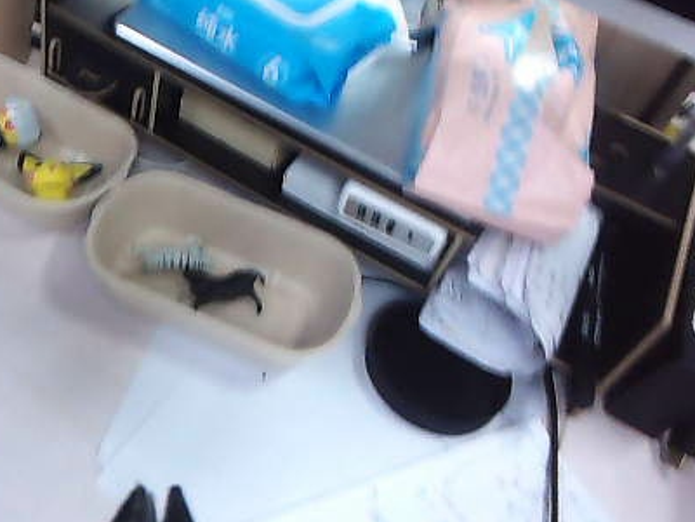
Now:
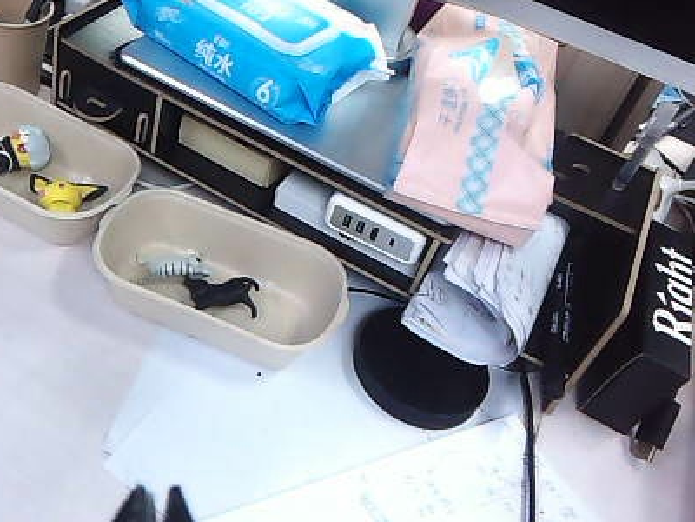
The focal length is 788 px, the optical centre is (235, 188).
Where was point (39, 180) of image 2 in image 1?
[28, 158]
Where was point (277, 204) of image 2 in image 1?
[286, 187]
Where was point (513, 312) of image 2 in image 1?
[542, 319]
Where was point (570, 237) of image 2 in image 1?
[604, 226]
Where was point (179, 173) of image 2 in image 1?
[180, 150]
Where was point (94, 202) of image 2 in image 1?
[87, 186]
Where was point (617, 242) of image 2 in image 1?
[656, 235]
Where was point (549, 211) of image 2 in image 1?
[585, 204]
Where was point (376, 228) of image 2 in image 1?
[393, 219]
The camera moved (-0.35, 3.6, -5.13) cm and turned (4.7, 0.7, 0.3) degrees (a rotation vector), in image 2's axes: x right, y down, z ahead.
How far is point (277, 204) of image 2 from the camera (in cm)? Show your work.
Same point in image 1: (286, 187)
Lens distortion: small
Corrected for the turn = (286, 187) rotated by (-4.7, -0.7, -0.3) degrees = (277, 252)
Disparity in y = 252 − 204 = 48 px
Pixels from centre = 252 − 188 = 64 px
Depth = (focal length × move down − pixels from centre × move ahead) ÷ disparity = (788 × 3.6 − 64 × (-5.13)) ÷ 48 = (2836.8 − (-328.32)) ÷ 48 = 3165.12 ÷ 48 = 65.9 cm
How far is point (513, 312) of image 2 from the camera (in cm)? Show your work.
Same point in image 1: (542, 319)
Lens distortion: small
Corrected for the turn = (542, 319) rotated by (-4.7, -0.7, -0.3) degrees = (537, 384)
Disparity in y = 384 − 312 = 72 px
Pixels from centre = 384 − 188 = 196 px
Depth = (focal length × move down − pixels from centre × move ahead) ÷ disparity = (788 × 3.6 − 196 × (-5.13)) ÷ 72 = (2836.8 − (-1005.48)) ÷ 72 = 3842.28 ÷ 72 = 53.4 cm
